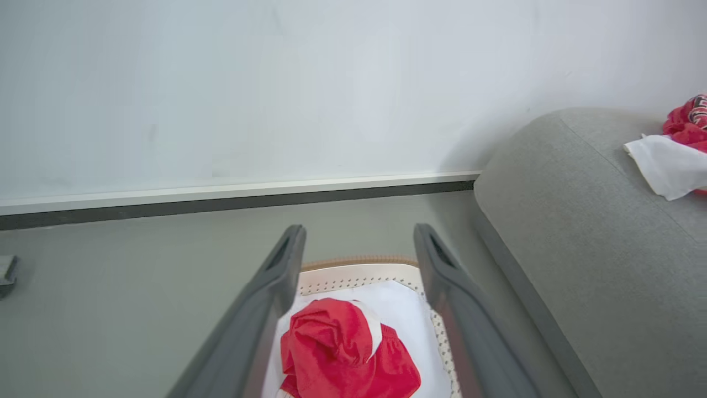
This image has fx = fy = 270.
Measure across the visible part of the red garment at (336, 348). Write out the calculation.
Actual size ~ 16.2 cm
Edge pixels: (280, 348), (405, 348)
Size in the image = 405 - 280 = 125 px
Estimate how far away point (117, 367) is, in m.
0.382
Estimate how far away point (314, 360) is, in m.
0.290
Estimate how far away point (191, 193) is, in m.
0.527
